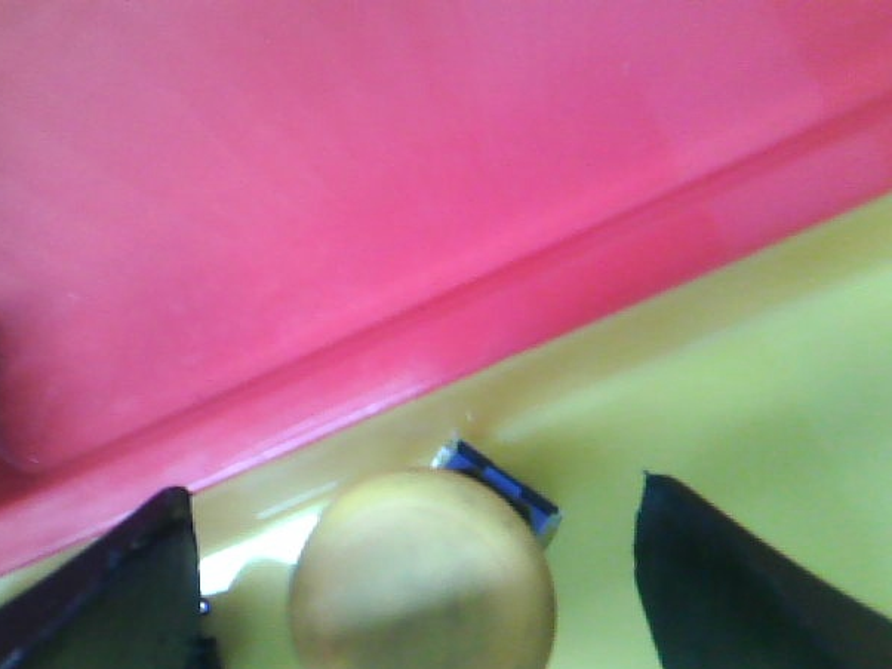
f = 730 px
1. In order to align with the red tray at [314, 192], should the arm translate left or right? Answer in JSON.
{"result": "left"}
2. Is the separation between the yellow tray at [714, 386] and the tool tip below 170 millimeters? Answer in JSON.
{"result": true}
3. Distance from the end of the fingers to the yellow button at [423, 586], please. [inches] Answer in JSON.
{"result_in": 0.6}
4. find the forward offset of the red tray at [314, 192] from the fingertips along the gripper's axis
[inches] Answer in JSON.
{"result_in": 3.9}
